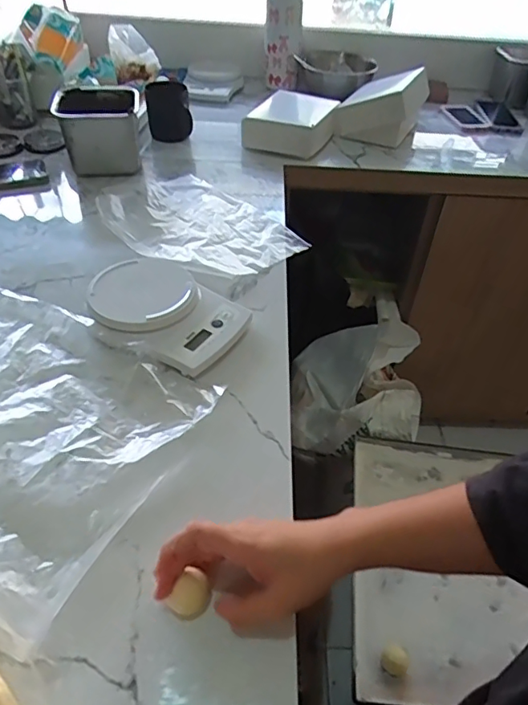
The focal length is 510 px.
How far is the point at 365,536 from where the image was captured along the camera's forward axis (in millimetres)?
373

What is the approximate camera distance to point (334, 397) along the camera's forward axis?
1036 millimetres

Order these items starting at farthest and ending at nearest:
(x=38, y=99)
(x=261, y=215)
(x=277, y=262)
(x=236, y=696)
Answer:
(x=38, y=99), (x=261, y=215), (x=277, y=262), (x=236, y=696)

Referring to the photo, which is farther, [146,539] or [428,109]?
[428,109]

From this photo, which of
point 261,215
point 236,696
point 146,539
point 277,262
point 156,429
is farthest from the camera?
point 261,215

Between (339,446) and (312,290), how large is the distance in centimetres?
40.2

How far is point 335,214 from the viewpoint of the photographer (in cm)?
122.9

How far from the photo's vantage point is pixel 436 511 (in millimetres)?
368

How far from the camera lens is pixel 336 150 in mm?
1022

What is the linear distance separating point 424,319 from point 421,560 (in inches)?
43.09

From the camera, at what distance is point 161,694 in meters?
0.360

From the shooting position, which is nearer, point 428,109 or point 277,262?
point 277,262

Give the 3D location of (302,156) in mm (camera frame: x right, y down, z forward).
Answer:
(75, -376, 976)

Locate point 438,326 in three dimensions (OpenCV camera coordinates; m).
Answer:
(0.481, -0.072, 1.389)

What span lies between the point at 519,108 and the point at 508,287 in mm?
437

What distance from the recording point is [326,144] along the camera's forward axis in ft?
3.389

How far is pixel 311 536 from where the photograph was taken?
38.0 centimetres

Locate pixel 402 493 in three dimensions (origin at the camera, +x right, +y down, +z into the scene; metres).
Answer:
(0.236, 0.239, 0.859)

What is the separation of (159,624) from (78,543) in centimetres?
9.7

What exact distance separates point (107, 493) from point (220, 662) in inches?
6.55

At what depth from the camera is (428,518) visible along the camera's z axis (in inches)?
14.44

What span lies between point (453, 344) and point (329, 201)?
54.4 cm

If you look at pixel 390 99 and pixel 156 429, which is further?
pixel 390 99
